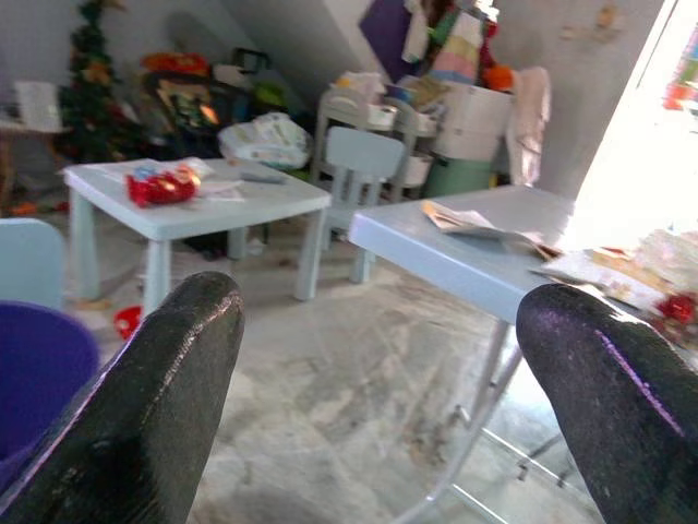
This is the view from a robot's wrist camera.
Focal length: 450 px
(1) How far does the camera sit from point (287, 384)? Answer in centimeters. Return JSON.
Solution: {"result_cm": 129.1}
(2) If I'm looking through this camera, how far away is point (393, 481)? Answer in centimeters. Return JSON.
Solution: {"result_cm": 106.7}
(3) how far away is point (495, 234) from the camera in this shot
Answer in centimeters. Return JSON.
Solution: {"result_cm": 60.5}
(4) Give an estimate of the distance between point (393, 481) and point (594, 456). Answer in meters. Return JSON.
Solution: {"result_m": 1.116}
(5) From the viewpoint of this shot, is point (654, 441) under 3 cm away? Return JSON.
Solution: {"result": false}
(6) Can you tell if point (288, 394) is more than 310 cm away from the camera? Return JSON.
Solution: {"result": false}
